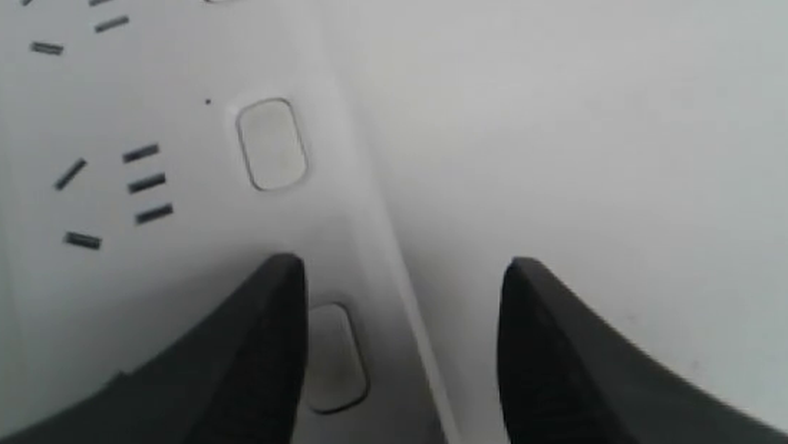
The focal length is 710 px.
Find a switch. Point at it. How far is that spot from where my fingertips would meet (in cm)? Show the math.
Where the fingertips would meet: pixel (402, 347), depth ≈ 12.0 cm
Switch: pixel (335, 358), depth ≈ 12.1 cm
Ahead = object depth − fingertip depth = 12.1 − 12.0 = 0.1 cm
Right of the fingertips ≈ -1.2 cm
Down from the fingertips ≈ 0.2 cm
Total distance = √(ahead² + right² + down²) = √(0.1² + (-1.2)² + 0.2²) = 1.2 cm
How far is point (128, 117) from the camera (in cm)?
13.6
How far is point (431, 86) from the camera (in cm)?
15.4
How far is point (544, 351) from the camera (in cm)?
9.2
